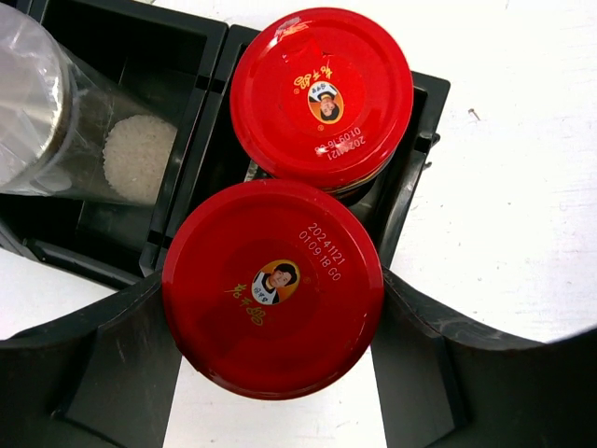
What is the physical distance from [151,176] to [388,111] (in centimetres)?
14.5

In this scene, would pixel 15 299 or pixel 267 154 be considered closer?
pixel 267 154

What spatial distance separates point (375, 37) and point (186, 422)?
0.946ft

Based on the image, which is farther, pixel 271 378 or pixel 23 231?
pixel 23 231

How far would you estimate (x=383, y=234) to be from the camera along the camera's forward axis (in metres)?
0.19

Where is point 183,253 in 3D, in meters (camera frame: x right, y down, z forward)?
(-0.033, 0.008, 0.112)

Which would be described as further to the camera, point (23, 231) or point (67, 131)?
point (23, 231)

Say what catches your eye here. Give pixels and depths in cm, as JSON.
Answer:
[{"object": "red lid", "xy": [281, 327], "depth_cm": 11.2}, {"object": "silver lid", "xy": [56, 131], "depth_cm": 12.6}, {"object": "black tray", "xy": [197, 112], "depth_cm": 20.0}]

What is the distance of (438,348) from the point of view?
0.231 ft

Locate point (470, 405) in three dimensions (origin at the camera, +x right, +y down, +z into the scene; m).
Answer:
(0.029, 0.029, 0.060)

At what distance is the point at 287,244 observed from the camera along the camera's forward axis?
11.2cm

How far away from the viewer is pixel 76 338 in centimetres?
7.1

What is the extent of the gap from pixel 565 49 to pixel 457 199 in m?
0.12

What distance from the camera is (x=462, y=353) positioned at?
0.06 m

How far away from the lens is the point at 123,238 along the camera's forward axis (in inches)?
11.41

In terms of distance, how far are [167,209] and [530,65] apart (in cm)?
25.7

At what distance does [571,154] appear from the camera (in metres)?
0.24

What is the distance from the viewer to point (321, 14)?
131 mm
